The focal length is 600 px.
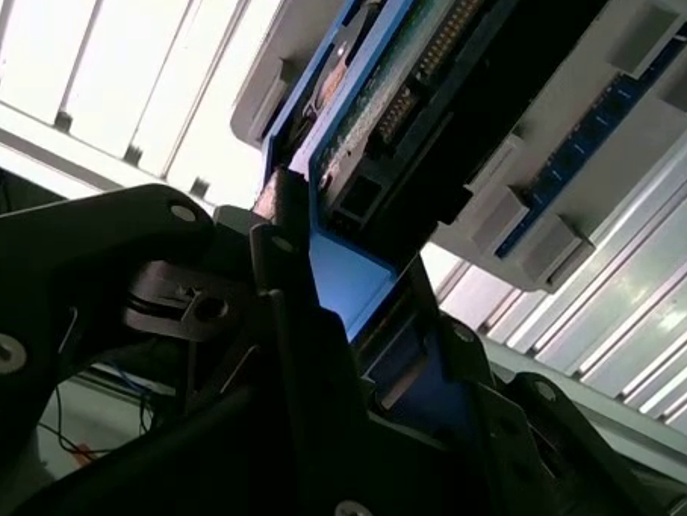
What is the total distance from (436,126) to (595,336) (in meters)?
0.314

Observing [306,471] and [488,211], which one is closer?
[306,471]

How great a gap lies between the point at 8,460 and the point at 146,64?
266 millimetres

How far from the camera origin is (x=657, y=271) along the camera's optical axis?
1.218 ft

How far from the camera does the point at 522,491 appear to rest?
0.082 m

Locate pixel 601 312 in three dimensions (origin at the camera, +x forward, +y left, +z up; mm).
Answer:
(384, -160, -34)

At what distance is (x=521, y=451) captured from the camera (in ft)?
0.293

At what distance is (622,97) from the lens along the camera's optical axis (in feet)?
0.970

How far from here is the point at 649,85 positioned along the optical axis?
0.284 metres

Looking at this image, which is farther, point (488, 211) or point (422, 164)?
point (488, 211)

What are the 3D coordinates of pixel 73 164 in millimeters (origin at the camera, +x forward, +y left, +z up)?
(319, 148, 52)

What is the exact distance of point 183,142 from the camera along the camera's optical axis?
0.316m

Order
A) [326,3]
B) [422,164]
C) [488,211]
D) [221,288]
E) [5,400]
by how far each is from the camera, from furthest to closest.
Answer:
[488,211] > [326,3] > [422,164] > [221,288] > [5,400]

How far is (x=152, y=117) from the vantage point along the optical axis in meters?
0.308

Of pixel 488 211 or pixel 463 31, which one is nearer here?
pixel 463 31

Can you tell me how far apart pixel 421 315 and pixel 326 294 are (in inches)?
0.88

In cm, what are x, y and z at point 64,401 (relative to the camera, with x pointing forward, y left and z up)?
(124.0, 60.5, -31.1)

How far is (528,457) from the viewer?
0.293 ft

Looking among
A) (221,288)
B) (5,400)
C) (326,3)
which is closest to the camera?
(5,400)

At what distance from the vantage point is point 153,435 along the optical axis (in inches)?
2.75

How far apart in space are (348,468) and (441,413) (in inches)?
1.46

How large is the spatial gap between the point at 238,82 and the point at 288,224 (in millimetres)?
202

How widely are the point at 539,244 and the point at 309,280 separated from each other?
10.33 inches
